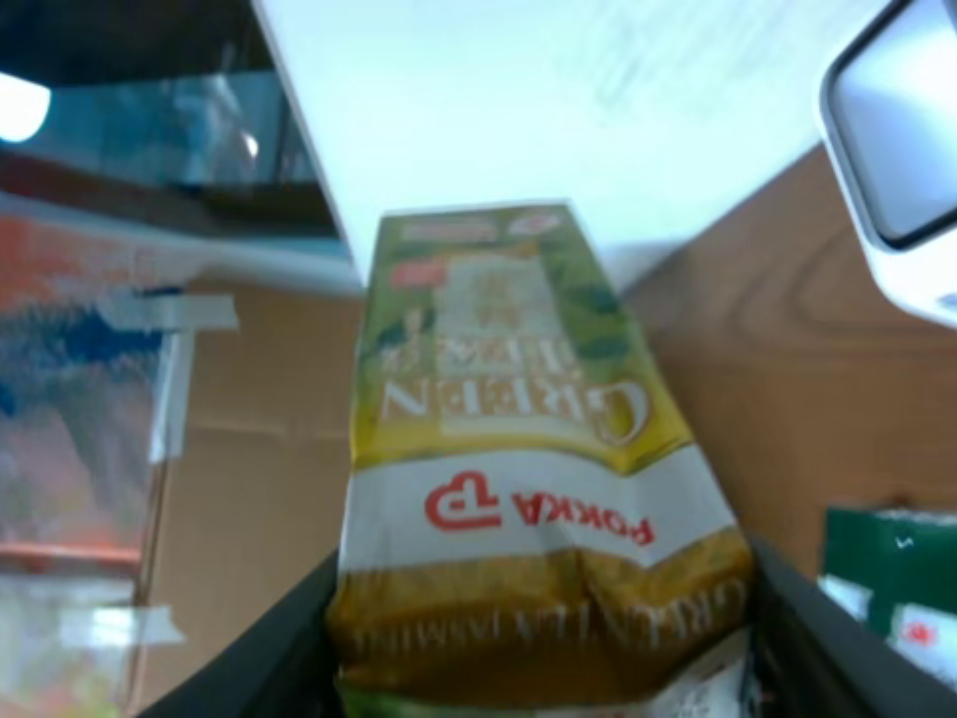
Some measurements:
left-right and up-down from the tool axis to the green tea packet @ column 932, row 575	right 181mm and down 142mm
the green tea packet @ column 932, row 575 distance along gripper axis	155mm
